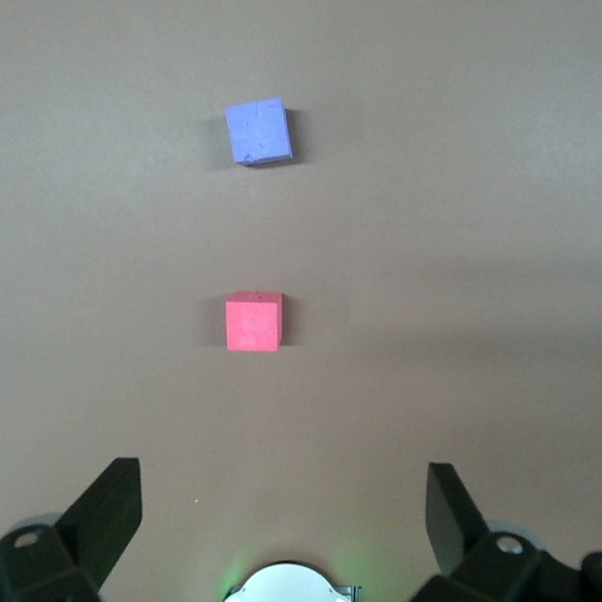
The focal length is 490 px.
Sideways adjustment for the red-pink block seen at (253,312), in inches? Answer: left: 2.4
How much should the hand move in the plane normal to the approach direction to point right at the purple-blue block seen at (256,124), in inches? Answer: left: 2.1; up: 8.9
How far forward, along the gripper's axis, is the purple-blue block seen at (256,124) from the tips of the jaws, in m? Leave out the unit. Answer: 0.377
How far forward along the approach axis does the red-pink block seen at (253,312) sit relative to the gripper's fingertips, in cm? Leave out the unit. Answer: 40.5
